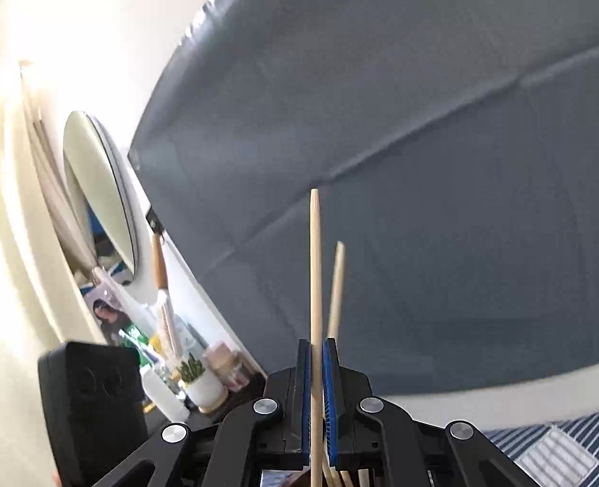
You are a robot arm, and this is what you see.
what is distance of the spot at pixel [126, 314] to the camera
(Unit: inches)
The depth is 39.4 in.

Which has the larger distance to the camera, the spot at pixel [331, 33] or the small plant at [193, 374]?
The small plant at [193, 374] is the farther one.

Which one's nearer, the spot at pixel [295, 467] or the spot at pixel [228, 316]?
The spot at pixel [295, 467] is nearer the lens.

